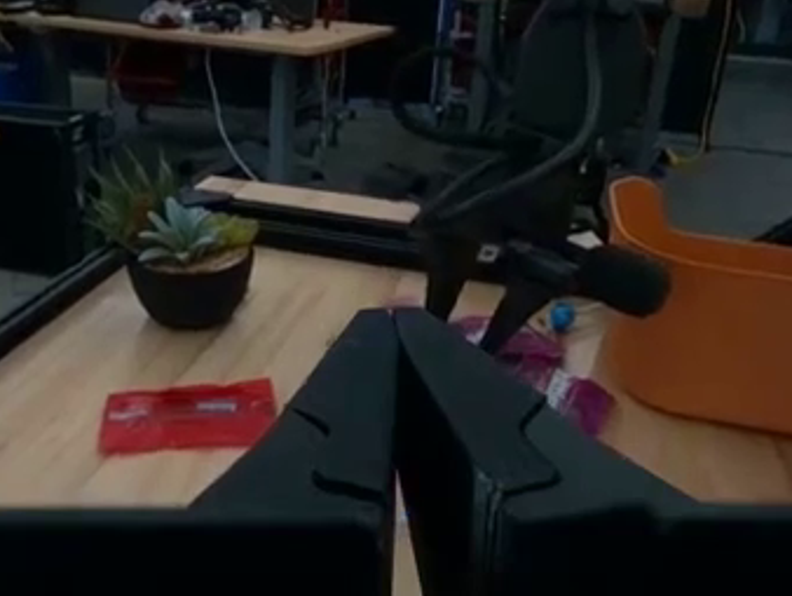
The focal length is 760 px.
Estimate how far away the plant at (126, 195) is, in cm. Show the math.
Physical size ≈ 5.8 cm
Opposite edges: (101, 232), (144, 170)
Apparent size = √((144 − 101)² + (232 − 170)²) = 75 px
Distance from the camera = focal length × physical size / apparent size = 760 × 5.8 / 75 = 58.8 cm
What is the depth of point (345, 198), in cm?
86.5
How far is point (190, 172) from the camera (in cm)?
329.1
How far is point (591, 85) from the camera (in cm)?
34.6
